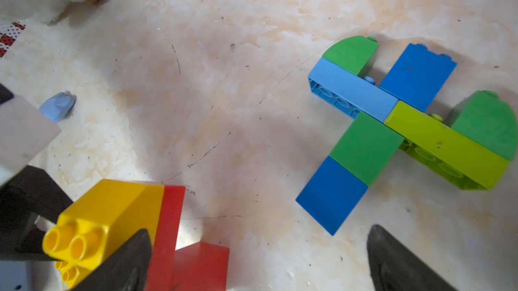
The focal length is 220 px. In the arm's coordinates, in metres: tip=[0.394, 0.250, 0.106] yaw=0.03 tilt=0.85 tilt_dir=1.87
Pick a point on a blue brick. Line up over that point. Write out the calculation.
Blue brick: pixel (419, 72)
Going straight down, the gripper lands at: (289, 225)
Gap right in the picture ≈ 0.100 m
Gap up in the picture ≈ 0.095 m
Picture right, in the arm's axes = (cos(yaw), sin(yaw)) = (cos(0.03), sin(0.03)) = (1.000, 0.030)
Picture up, in the arm's axes = (-sin(yaw), cos(yaw)) = (-0.030, 1.000)
Move = gap right × picture right + gap up × picture up = 0.100 × (1.000, 0.030) + 0.095 × (-0.030, 1.000) = (0.097, 0.098) m
Goal = tip + move = (0.394, 0.250) + (0.097, 0.098) = (0.491, 0.348) m
Distance to move = √(0.097² + 0.098²) = 0.138 m
Lined up before the move (within 0.02 m)? 0.138 ≥ 0.02, so no
